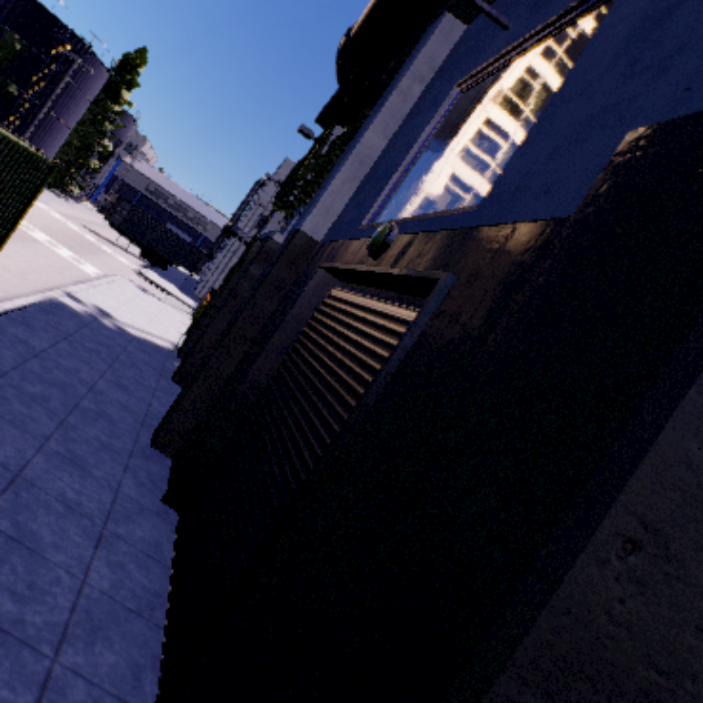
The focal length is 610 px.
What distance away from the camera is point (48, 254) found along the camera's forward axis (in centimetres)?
2405

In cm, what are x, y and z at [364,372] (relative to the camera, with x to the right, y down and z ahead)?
(9, 16, 601)

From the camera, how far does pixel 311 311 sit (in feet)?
31.2

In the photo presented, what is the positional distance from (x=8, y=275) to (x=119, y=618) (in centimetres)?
1376

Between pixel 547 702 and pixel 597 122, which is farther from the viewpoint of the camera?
pixel 597 122

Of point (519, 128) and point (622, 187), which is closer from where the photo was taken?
point (622, 187)

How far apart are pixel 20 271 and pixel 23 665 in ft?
52.6

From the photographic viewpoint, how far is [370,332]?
21.6 feet

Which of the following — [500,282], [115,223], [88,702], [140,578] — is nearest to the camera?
[500,282]

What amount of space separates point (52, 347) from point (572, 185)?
38.1 feet

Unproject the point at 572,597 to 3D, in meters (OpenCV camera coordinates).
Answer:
(0.53, 0.59, 1.70)

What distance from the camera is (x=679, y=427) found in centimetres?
169

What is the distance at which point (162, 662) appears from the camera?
6167mm

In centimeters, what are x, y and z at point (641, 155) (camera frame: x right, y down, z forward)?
(106, -75, 239)

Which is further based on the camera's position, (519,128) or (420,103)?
(420,103)

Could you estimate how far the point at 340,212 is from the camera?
11.4 metres

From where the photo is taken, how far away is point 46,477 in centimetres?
766

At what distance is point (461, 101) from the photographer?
857 centimetres

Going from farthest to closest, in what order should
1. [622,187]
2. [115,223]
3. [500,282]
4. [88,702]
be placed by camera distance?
1. [115,223]
2. [88,702]
3. [500,282]
4. [622,187]

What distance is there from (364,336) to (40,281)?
16.0 meters

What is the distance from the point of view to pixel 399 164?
29.9 feet

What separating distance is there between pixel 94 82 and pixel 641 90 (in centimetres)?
5475

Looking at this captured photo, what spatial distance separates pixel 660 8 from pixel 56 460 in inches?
328
